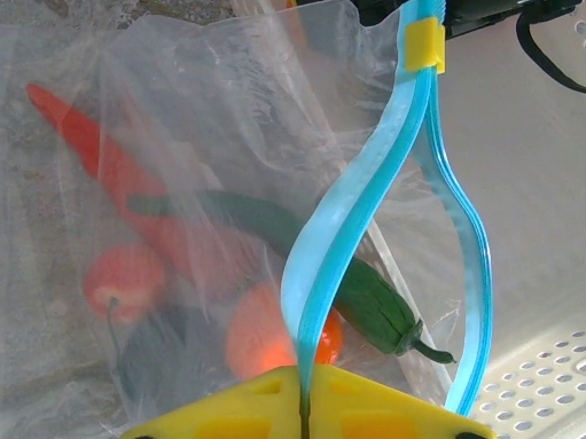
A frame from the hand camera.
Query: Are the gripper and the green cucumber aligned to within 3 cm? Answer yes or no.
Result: no
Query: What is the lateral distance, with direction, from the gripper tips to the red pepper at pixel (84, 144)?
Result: 14 cm left
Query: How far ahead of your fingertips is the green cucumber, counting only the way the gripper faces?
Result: about 11 cm
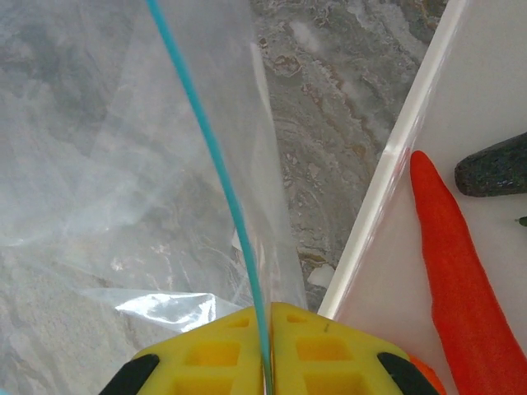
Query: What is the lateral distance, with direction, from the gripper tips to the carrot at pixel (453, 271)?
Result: 10 cm right
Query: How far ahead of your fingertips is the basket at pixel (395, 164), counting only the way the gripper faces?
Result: about 6 cm
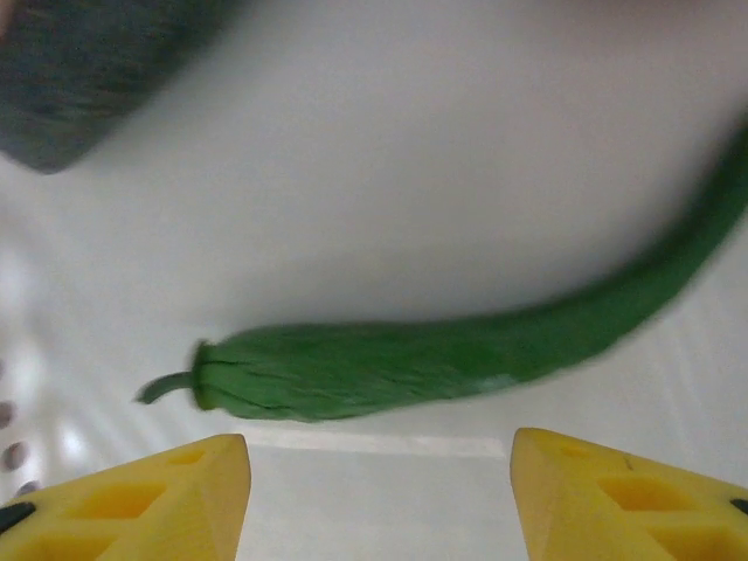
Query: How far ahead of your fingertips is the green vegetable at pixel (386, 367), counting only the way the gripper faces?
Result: about 3 cm
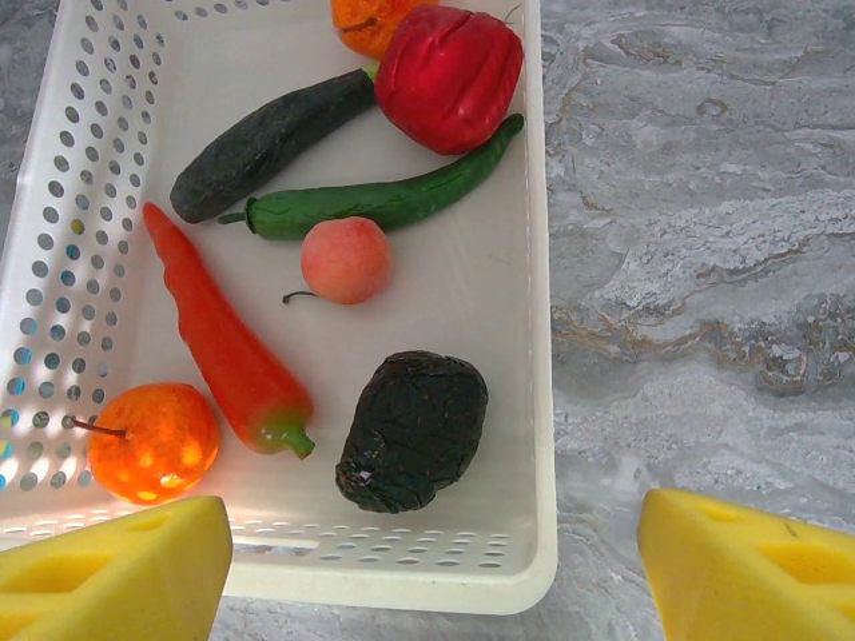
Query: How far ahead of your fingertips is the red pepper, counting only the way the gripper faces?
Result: about 19 cm
